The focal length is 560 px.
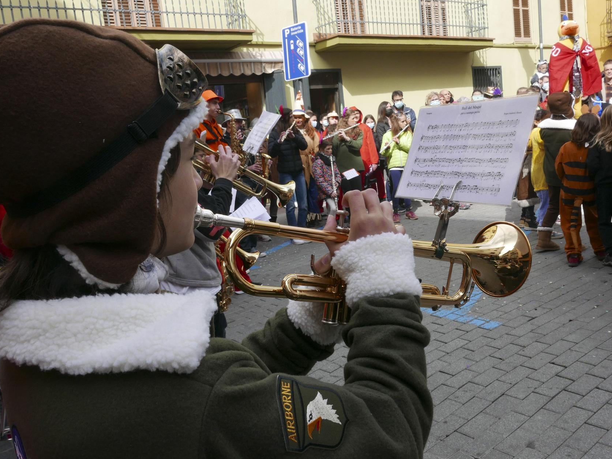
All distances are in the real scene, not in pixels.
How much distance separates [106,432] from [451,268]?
65.5 inches

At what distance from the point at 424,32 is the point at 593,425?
51.3ft

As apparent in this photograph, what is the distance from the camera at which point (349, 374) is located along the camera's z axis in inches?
44.4

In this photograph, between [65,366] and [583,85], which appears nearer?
[65,366]

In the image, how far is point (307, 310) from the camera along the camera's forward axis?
1.55 m

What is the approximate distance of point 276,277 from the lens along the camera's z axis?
6.44 meters

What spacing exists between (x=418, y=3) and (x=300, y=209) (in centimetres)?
1052

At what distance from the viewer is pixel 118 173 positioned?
918 millimetres

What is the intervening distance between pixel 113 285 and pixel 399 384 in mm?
559

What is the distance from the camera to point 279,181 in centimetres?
920

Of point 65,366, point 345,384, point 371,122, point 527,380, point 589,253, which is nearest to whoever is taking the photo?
point 65,366

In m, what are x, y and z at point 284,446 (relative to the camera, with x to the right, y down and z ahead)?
(-0.03, 0.35, 0.90)

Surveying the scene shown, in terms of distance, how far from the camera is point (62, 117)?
0.87 m

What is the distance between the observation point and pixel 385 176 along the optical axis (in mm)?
10826

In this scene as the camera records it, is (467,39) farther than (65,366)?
Yes

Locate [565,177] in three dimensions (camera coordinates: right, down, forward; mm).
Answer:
(2741, -553, 5943)

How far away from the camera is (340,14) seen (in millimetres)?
14973

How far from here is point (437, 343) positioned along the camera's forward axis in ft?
13.8

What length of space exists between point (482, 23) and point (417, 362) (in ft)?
61.7

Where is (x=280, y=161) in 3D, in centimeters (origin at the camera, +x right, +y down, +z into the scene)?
(-41, -106, 871)

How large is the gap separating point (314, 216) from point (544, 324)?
5.74 meters

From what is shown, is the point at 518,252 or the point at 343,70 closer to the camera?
the point at 518,252

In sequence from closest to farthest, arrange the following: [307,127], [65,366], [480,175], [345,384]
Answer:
[65,366]
[345,384]
[480,175]
[307,127]
